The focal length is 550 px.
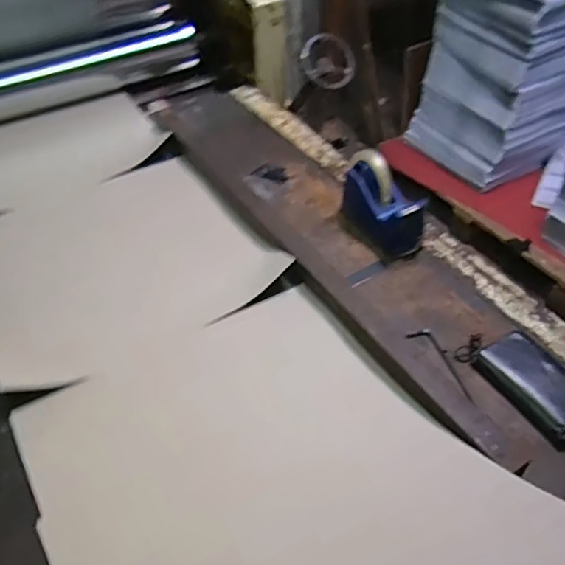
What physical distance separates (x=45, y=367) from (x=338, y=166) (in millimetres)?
667

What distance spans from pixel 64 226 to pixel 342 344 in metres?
0.573

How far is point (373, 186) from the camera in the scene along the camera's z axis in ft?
2.983

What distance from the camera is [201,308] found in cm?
81.2

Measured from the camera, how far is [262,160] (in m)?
1.091

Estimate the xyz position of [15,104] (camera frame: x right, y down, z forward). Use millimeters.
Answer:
(-624, -409, 1337)

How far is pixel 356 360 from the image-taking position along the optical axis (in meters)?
0.731

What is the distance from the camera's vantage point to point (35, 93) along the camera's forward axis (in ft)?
4.500

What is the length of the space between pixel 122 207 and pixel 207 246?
9.06 inches

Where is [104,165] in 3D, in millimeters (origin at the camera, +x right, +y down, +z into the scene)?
(-359, -230, 1137)

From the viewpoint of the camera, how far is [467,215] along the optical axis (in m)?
2.222

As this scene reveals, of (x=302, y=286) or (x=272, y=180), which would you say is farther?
(x=272, y=180)

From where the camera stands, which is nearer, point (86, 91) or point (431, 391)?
point (431, 391)

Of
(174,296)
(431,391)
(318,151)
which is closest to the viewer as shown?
(431,391)

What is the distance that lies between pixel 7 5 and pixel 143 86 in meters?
0.317

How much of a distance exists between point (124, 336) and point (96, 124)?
66.9 centimetres

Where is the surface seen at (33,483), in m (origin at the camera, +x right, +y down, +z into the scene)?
(-0.291, 0.235, 0.611)

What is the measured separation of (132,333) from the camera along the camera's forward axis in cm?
78.9

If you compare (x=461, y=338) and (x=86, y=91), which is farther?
(x=86, y=91)

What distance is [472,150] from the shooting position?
7.388ft

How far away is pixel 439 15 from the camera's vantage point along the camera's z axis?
86.99 inches

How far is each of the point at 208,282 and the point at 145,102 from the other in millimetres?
682

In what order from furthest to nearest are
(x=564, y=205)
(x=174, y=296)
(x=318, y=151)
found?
1. (x=564, y=205)
2. (x=318, y=151)
3. (x=174, y=296)
